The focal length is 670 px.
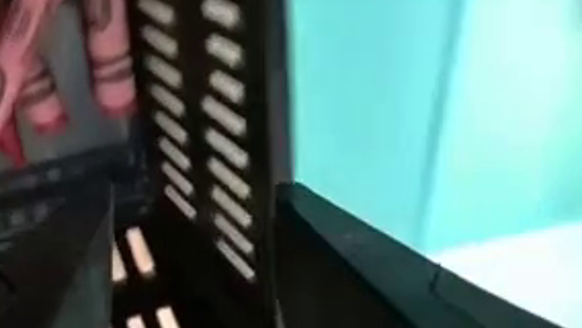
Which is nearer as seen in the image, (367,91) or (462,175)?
(367,91)

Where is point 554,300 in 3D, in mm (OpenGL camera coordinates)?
(91, -48, -268)

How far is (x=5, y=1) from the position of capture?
0.394 ft

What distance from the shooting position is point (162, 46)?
0.130 metres

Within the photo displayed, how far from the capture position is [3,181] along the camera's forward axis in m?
0.144

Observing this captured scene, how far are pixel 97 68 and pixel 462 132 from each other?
0.114 m

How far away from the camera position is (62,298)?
65mm

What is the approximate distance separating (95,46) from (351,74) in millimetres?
71

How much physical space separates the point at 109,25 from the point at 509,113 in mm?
127

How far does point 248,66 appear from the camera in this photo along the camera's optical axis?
10.8 centimetres

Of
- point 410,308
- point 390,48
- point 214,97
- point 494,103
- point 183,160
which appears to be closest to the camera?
point 410,308

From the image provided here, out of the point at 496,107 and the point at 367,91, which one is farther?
the point at 496,107

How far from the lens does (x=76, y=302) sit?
6.8cm

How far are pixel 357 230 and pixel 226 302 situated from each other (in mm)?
59

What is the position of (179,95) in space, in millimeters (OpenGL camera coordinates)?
(-22, 14, -132)

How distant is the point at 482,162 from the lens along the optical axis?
0.217 meters

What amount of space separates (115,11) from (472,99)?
0.365 ft

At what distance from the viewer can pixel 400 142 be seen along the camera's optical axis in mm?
198

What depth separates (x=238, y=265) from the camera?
0.447 feet

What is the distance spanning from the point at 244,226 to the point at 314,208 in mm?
32

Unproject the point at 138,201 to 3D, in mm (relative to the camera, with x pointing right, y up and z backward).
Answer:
(-37, -9, -161)

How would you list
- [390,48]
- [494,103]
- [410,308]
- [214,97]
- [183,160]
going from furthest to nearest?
[494,103] > [390,48] > [183,160] > [214,97] > [410,308]

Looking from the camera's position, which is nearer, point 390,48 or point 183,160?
point 183,160
